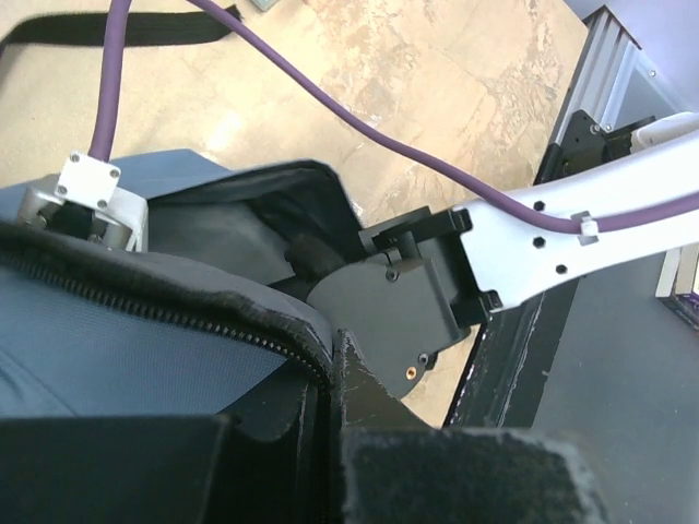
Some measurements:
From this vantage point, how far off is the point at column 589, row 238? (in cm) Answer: Approx. 20.1 cm.
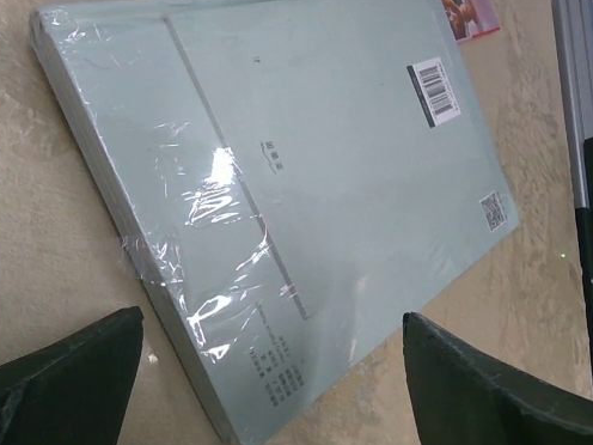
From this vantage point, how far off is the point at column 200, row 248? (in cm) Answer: Approx. 14.9 cm.
